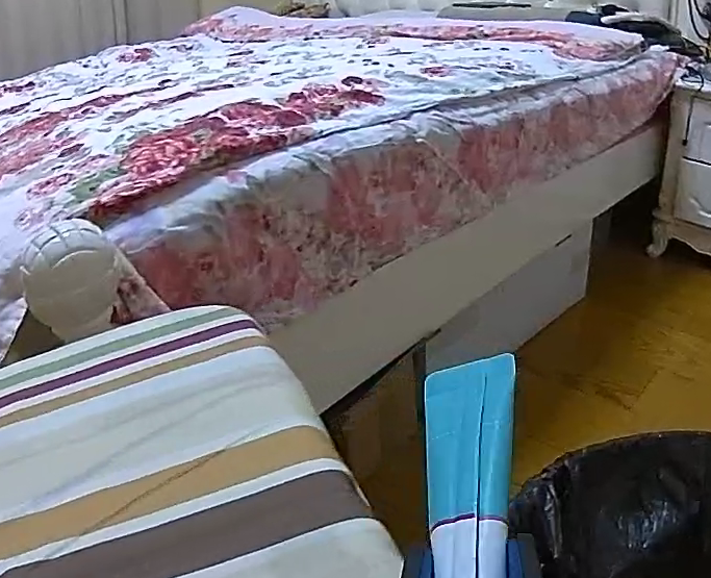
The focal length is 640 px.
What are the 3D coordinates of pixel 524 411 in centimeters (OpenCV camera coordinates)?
(33.4, 24.2, 122.1)

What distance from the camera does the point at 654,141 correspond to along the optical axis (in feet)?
5.267

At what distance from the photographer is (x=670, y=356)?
134.1 cm

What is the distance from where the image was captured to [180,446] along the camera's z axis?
0.272 meters

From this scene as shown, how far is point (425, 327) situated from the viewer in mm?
1042

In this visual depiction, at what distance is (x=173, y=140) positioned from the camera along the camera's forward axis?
2.394 feet

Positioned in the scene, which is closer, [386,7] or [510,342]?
[510,342]

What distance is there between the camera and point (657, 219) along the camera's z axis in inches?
68.33

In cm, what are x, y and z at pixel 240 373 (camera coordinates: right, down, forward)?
(-5.8, 4.1, 31.9)

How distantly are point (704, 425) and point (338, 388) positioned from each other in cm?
75.9

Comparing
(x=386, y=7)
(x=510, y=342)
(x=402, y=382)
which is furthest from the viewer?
(x=386, y=7)

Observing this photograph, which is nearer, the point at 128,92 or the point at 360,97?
the point at 360,97

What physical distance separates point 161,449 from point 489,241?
0.915 metres

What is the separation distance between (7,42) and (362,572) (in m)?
2.952

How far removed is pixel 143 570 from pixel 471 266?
936 mm

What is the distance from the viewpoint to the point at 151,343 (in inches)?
13.95

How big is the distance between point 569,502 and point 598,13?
1.796 metres

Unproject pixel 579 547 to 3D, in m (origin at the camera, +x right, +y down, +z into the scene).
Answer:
(0.119, 0.138, 0.308)

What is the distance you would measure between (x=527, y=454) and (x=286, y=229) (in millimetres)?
656

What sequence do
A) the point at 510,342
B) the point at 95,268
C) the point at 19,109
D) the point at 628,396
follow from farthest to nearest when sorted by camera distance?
1. the point at 19,109
2. the point at 510,342
3. the point at 628,396
4. the point at 95,268

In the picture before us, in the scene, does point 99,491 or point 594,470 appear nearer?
point 99,491

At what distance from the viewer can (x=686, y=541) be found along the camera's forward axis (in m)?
0.321

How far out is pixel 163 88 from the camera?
3.892 feet
